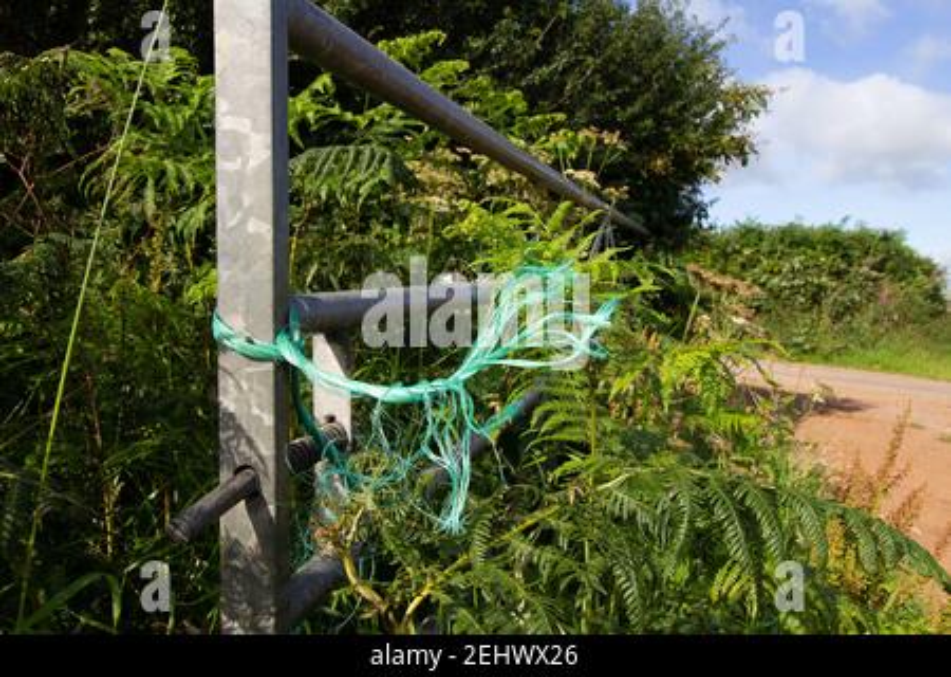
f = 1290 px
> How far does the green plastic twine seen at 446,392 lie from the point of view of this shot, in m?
1.073 m or so.
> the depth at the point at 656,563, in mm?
1052 mm.
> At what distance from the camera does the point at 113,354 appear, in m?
It's about 1.185 m away.
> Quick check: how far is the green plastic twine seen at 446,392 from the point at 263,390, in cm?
approx 19.7 cm
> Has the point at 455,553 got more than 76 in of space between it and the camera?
No
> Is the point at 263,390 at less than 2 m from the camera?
Yes
